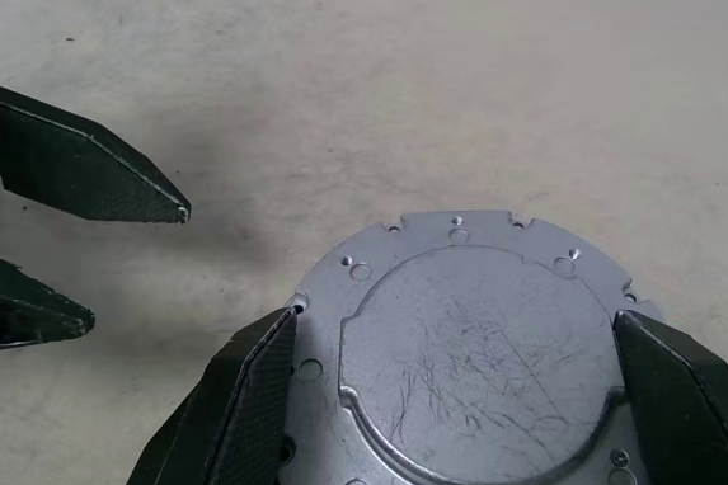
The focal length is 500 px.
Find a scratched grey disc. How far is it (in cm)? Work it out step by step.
Position in the image: (459, 425)
Edge pixels: (292, 384), (621, 384)
Size in pixels = 621 − 292 = 329 px
True size ≈ 6.3 cm
Depth = focal length × true size ÷ size in pixels = 500 × 6.3 ÷ 329 = 9.6 cm
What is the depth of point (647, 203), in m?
0.180
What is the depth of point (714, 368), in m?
0.077
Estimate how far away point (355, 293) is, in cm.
10.9
